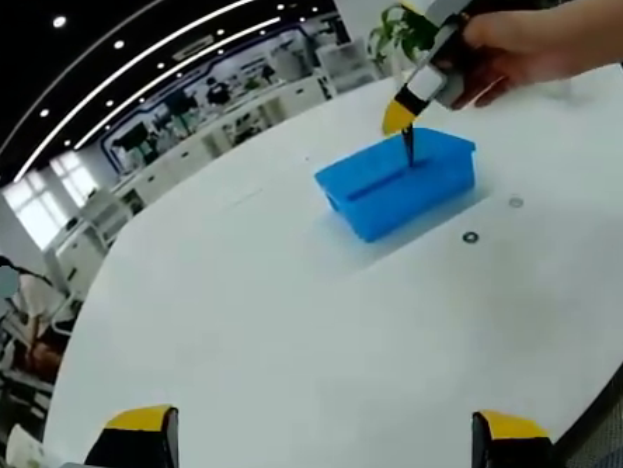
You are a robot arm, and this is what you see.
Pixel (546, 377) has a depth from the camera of 12.6 cm.
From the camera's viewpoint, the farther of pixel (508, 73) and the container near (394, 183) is the container near (394, 183).
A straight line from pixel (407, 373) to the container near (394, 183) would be 17.3 cm long.
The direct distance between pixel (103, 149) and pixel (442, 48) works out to 638.9 cm.
